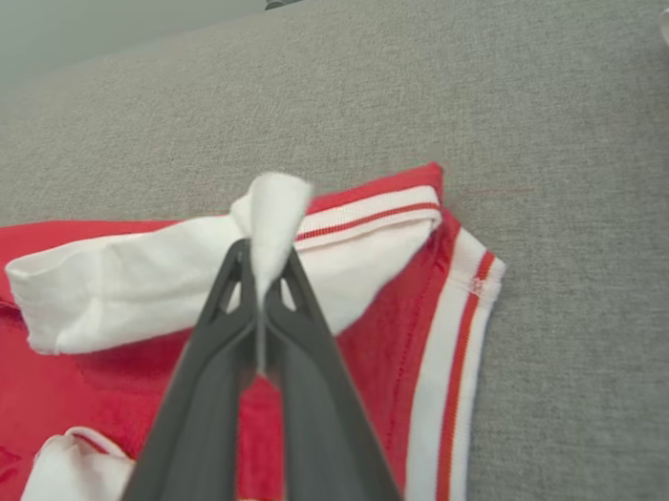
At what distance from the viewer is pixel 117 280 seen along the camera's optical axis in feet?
0.47

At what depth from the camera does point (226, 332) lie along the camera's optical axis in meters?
0.08

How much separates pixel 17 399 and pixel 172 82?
22.5cm

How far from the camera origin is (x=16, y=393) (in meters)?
0.19

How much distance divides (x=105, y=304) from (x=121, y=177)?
139 millimetres

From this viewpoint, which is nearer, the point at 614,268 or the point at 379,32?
the point at 614,268

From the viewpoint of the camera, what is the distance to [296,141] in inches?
9.35

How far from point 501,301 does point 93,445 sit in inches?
5.84

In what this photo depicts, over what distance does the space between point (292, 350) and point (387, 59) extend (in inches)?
8.83

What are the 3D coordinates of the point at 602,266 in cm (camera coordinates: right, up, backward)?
(8.5, -0.5, -17.1)

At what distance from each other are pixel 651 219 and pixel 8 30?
965 mm

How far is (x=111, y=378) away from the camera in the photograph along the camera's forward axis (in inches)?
7.10

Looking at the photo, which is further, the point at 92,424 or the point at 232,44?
the point at 232,44

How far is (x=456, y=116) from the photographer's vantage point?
0.731ft

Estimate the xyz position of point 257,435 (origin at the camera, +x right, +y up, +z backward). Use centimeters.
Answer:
(-2.5, -5.9, -15.4)

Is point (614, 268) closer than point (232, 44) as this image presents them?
Yes

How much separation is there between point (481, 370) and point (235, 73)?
23.0 centimetres

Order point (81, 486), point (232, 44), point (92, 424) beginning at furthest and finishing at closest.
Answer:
point (232, 44), point (92, 424), point (81, 486)

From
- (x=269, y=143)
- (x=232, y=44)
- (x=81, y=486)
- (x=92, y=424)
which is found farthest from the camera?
(x=232, y=44)

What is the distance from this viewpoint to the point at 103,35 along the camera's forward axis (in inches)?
28.49

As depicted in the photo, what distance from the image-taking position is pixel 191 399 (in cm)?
6.5

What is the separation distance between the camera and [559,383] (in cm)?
15.5

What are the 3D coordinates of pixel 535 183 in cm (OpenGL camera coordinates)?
(7.4, 2.6, -19.3)
